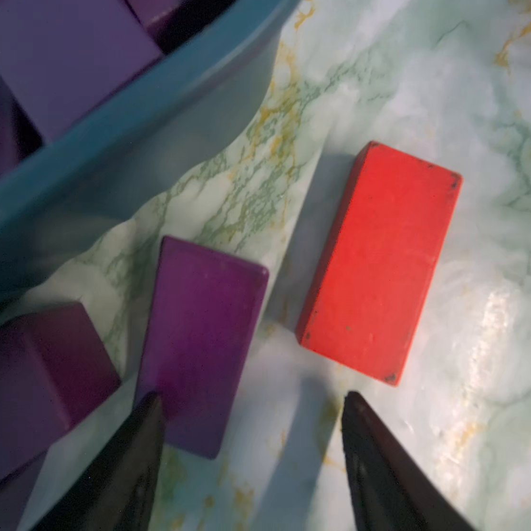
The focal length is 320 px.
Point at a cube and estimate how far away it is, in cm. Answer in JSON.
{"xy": [64, 40], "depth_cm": 6.5}
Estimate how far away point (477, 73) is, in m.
0.11
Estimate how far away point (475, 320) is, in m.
0.10
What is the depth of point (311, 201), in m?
0.11
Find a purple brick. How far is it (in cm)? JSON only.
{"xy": [210, 287], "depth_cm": 8.8}
